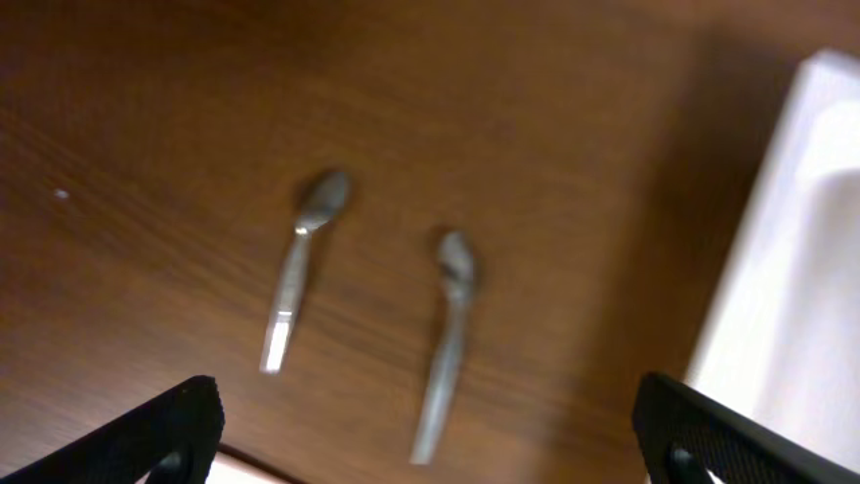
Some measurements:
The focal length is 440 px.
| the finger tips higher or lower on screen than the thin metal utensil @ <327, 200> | lower |
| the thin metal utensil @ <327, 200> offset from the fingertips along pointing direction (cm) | 18.5 |
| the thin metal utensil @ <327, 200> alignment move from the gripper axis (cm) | left by 6.4, then down by 2.4 |
